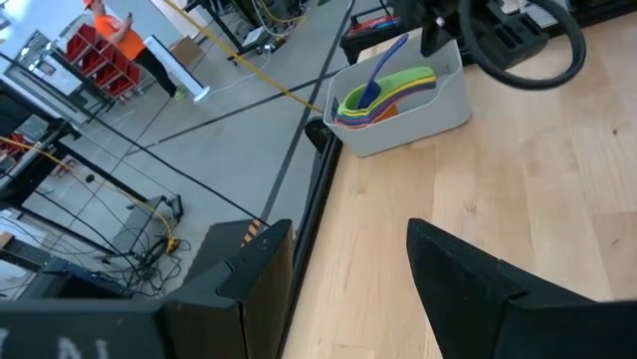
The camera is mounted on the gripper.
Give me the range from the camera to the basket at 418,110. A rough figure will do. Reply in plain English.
Around 41 centimeters.
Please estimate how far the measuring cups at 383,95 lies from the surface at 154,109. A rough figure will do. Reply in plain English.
Straight line: 558 centimeters.
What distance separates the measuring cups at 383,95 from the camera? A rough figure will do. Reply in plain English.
45 centimeters from the camera.
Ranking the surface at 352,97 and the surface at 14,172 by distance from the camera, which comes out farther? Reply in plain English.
The surface at 14,172 is further.
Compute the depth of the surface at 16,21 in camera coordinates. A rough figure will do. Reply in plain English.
Maybe 453 centimeters.
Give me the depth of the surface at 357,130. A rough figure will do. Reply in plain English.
It's roughly 45 centimeters from the lens.
